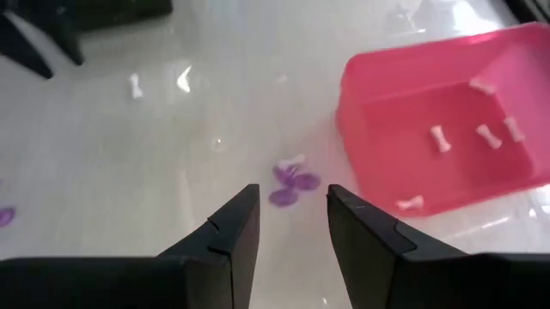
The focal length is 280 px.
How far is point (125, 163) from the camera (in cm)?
24.8
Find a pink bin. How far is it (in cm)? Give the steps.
Pixel: (524, 179)
Opposite edges: (437, 41), (466, 205)
Size in pixels = √((466 − 437)² + (205 − 41)²) = 167 px
Physical size ≈ 14.0 cm
Depth = focal length × physical size / size in pixels = 280 × 14.0 / 167 = 23.5 cm
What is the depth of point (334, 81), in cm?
28.3
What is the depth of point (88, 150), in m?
0.25
